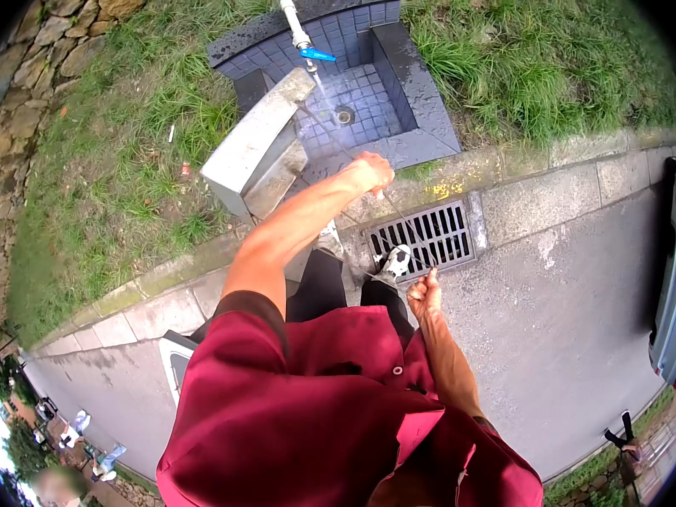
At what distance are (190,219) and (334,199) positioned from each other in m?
1.05

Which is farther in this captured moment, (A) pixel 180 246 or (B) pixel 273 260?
(A) pixel 180 246

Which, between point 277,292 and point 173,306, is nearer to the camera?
point 277,292

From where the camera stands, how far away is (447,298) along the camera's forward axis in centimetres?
121.6

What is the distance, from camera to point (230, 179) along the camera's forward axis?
42.1 centimetres

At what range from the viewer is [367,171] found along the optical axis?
1.281 ft

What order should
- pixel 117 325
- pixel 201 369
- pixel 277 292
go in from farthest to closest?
pixel 117 325
pixel 277 292
pixel 201 369

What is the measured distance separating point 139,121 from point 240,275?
1.31 meters

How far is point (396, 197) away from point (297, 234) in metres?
0.85

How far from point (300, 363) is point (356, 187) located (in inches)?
11.72

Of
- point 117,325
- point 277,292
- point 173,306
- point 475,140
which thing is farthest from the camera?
point 117,325

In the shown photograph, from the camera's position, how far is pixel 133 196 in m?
1.06

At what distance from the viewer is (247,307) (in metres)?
0.22

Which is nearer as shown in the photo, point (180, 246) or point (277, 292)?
point (277, 292)

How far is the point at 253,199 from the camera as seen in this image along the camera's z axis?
0.71 meters

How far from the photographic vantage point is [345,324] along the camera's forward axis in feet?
1.55

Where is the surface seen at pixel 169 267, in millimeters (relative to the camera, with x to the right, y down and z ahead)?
(-994, 77, 1300)

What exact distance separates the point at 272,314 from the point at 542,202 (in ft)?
4.68

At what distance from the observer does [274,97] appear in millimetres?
437

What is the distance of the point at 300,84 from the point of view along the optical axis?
442 millimetres

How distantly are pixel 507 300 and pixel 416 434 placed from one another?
133.2 centimetres

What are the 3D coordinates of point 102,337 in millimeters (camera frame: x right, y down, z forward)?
(-2262, 783, 1604)

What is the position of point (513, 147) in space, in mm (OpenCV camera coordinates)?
(803, -494, 910)
